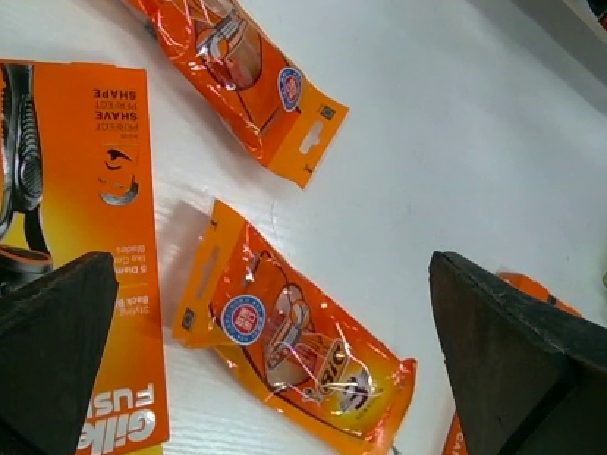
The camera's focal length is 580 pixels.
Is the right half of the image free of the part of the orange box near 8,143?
yes
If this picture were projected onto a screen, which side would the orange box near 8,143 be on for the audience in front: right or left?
left
